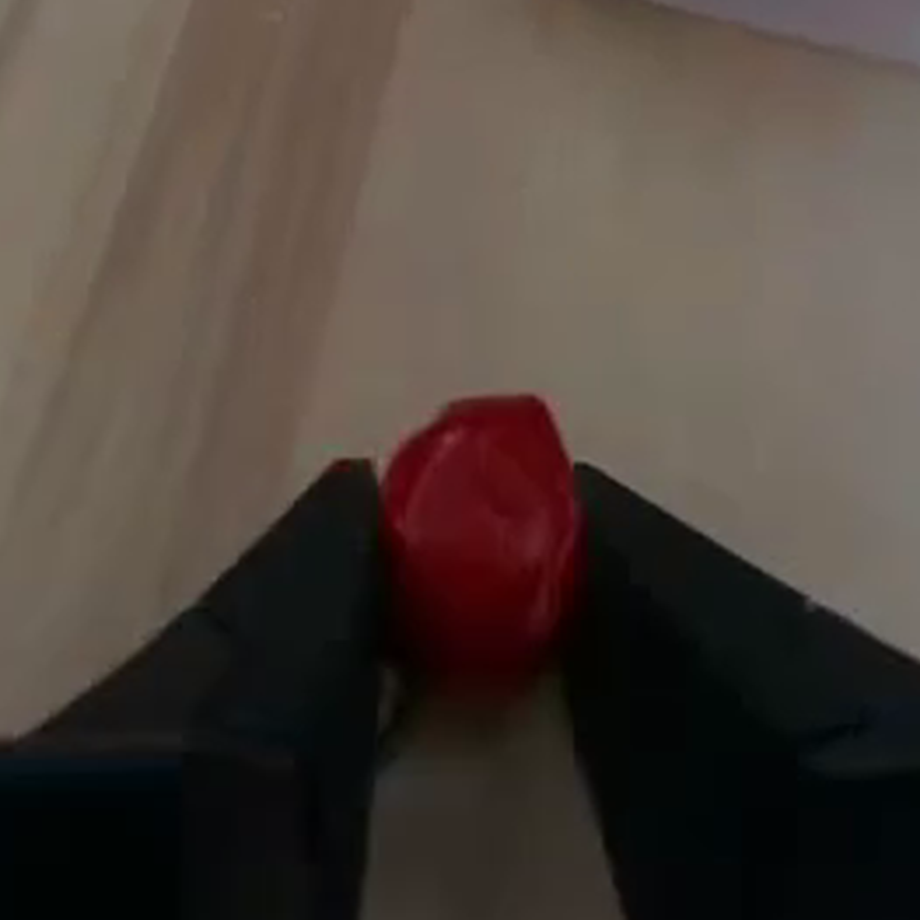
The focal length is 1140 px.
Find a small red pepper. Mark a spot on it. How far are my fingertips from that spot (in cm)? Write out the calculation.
Where the fingertips would meet: pixel (463, 528), depth ≈ 11.0 cm
Small red pepper: pixel (477, 480), depth ≈ 9.4 cm
Ahead = object depth - fingertip depth = 9.4 - 11.0 = -1.6 cm
Right of the fingertips ≈ 0.0 cm
Down from the fingertips ≈ -0.7 cm
Total distance = sqrt(ahead^2 + right^2 + down^2) = sqrt((-1.6)^2 + 0.0^2 + (-0.7)^2) = 1.7 cm
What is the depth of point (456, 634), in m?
0.09
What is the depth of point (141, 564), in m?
0.11
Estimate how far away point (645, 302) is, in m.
0.12
